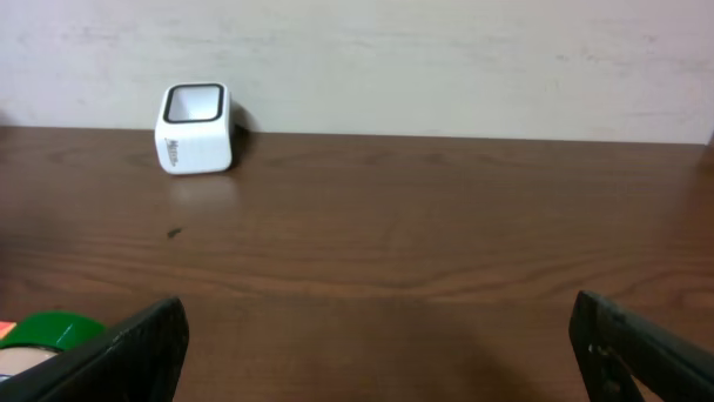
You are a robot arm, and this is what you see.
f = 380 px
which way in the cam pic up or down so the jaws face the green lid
Should be down.
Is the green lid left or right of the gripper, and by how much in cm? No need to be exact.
I'd say 18 cm left.
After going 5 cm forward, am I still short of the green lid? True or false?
true
